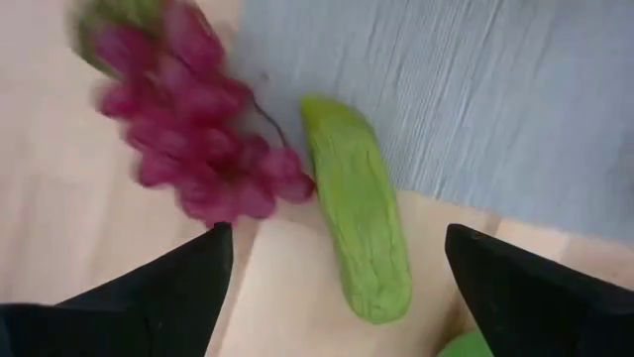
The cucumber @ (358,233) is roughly 3.7 centimeters across.
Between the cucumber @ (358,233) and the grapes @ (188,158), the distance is 8.7 centimeters.
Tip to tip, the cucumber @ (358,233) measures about 12.2 centimeters.
